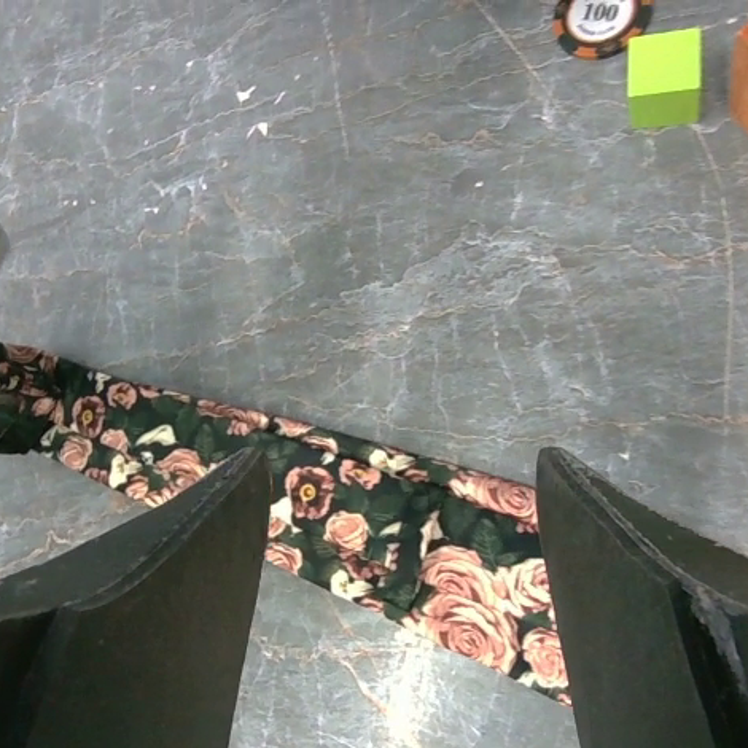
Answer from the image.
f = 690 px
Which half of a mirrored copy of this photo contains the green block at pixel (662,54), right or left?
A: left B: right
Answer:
A
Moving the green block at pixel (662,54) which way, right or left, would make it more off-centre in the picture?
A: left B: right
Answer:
B
